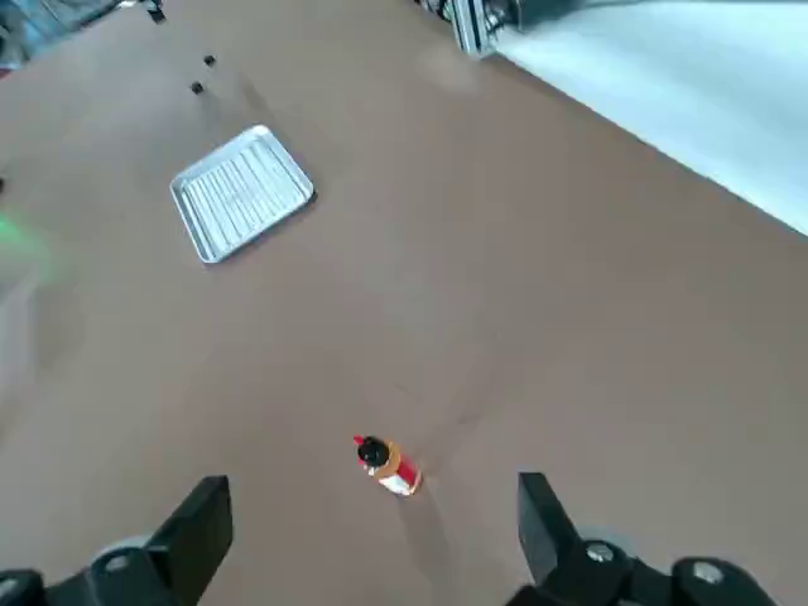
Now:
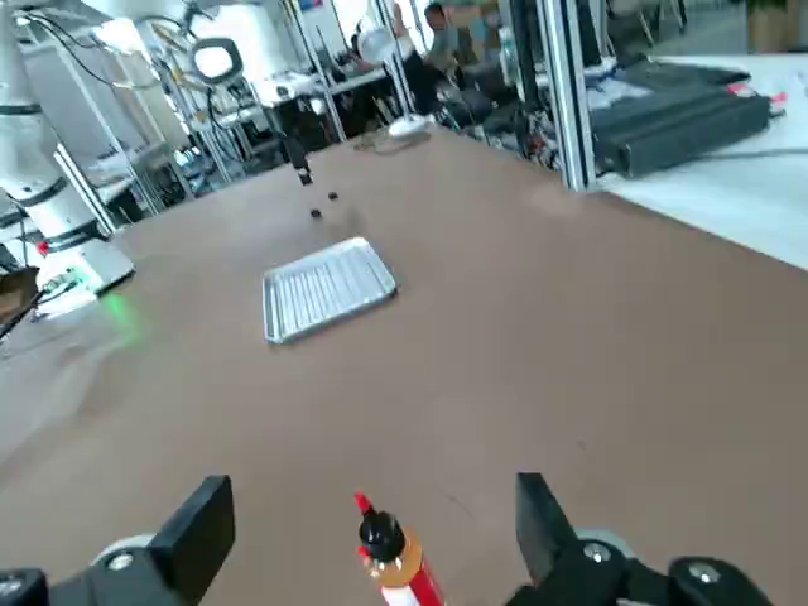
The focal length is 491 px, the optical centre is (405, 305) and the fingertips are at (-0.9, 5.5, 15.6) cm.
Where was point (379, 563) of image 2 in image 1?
[374, 468]
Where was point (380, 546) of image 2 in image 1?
[374, 460]
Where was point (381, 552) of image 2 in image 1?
[376, 461]
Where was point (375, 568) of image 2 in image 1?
[372, 471]
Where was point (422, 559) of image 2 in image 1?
[401, 457]
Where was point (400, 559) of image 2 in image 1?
[388, 461]
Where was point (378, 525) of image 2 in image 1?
[371, 449]
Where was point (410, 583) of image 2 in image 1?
[397, 471]
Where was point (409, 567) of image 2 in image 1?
[394, 463]
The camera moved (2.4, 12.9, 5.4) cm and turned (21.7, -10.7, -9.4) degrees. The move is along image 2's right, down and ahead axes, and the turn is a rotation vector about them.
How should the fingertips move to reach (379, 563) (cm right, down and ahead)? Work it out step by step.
In image 1: (374, 468)
Lens distortion: small
With the camera's turn undone = (374, 468) rotated by (-21.7, 10.7, 9.4) degrees = (420, 716)
Shift in y = 716 - 563 = 153 px
Pixels from centre = 716 - 305 = 411 px
Depth = (focal length * move down - pixels from centre * move ahead) / shift = (491 * 12.9 - 411 * 5.4) / 153 = (6333.9 - 2219.4) / 153 = 4114.5 / 153 = 26.9 cm
Right of the camera ~ -1.5 cm
Down from the camera ~ 14.3 cm
From the fingertips = (right, down, depth) - fingertips = (-1.5, 14.3, 26.9) - (-0.9, 5.5, 15.6) = (-0.6, 8.8, 11.3) cm
Is that point where the fingertips would close? no
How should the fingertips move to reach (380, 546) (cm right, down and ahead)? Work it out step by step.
In image 1: (374, 460)
Lens distortion: small
With the camera's turn undone = (374, 460) rotated by (-21.7, 10.7, 9.4) degrees = (422, 704)
Shift in y = 704 - 546 = 158 px
Pixels from centre = 704 - 305 = 399 px
Depth = (focal length * move down - pixels from centre * move ahead) / shift = (491 * 12.9 - 399 * 5.4) / 158 = (6333.9 - 2154.6) / 158 = 4179.3 / 158 = 26.5 cm
Right of the camera = (x - centre x) * depth / focal length = (380 - 405) * 26.5 / 491 = -1.3 cm
Down from the camera = (y - centre y) * depth / focal length = (546 - 305) * 26.5 / 491 = 13.0 cm
From the fingertips = (right, down, depth) - fingertips = (-1.3, 13.0, 26.5) - (-0.9, 5.5, 15.6) = (-0.4, 7.5, 10.9) cm
Is that point where the fingertips would close? no
